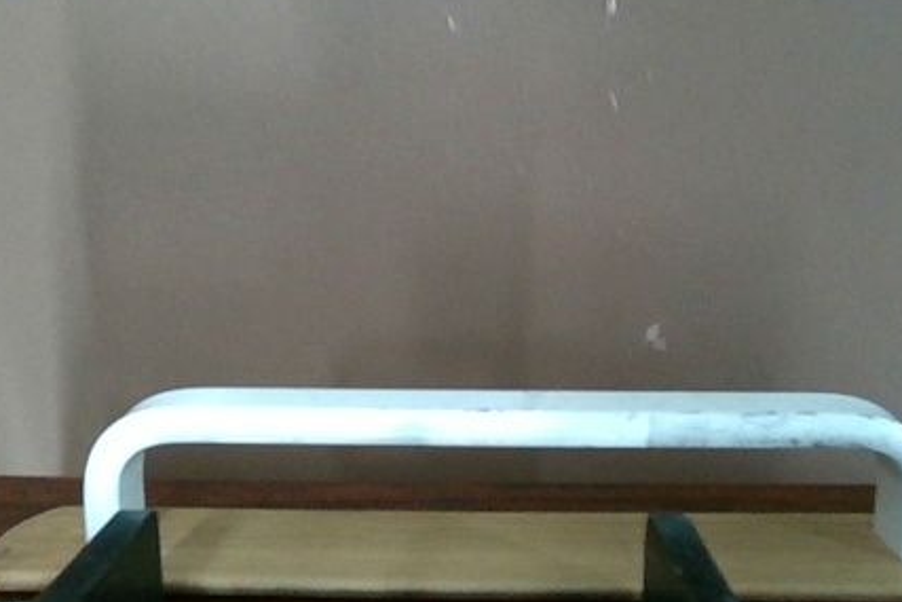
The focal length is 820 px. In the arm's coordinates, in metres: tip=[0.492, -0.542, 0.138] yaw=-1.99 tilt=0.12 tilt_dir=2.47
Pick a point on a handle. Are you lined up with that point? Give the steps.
Handle: pixel (453, 419)
Going straight down, the gripper lands at: (436, 334)
Offset right in the picture ≈ 0.010 m
Offset up in the picture ≈ 0.023 m (measured parallel to the ground, though from here the point appears below the landing spot)
Picture right, in the arm's axes = (cos(yaw), sin(yaw)) = (cos(-1.99), sin(-1.99)) = (-0.407, -0.913)
Picture up, in the arm's axes = (-sin(yaw), cos(yaw)) = (0.913, -0.407)
Move = offset right × picture right + offset up × picture up = 0.010 × (-0.407, -0.913) + 0.023 × (0.913, -0.407) = (0.017, -0.018) m
Goal = tip + move = (0.492, -0.542) + (0.017, -0.018) = (0.509, -0.560) m
Length of the move = √(0.017² + (-0.018)²) = 0.025 m
Lined up (within 0.02 m)? 0.025 ≥ 0.02, so no
